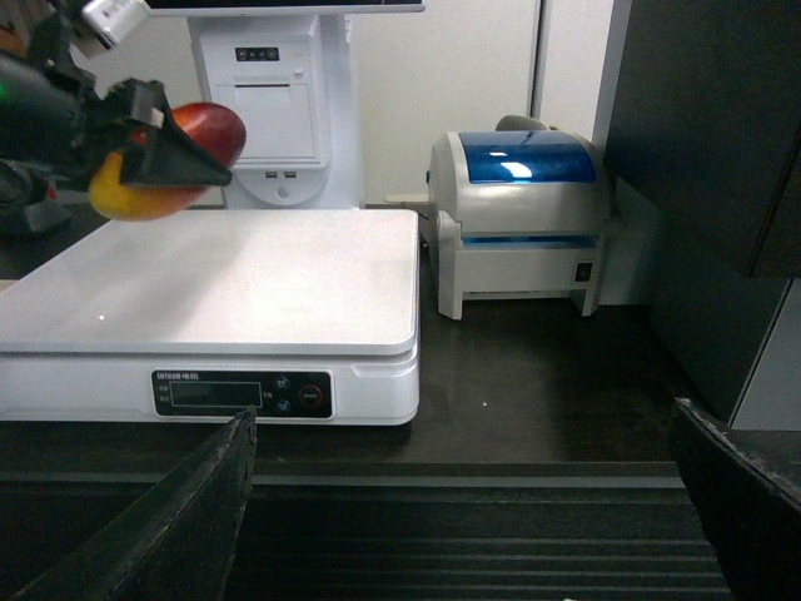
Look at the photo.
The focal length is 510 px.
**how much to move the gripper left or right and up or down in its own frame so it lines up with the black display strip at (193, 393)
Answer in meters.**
The in-plane displacement from the gripper axis to the black display strip at (193, 393) amounts to 0.170 m to the left and 0.165 m down.

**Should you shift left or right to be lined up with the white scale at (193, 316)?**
Left, as far as I can tell.

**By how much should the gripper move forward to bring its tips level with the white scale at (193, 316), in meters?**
Something like 0.254 m.

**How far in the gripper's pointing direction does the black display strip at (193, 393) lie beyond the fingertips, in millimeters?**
I'd say 209 mm.

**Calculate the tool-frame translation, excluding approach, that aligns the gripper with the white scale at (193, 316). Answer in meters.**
To line the gripper up with the white scale at (193, 316) in its own frame, it should move 0.180 m to the left and 0.127 m down.

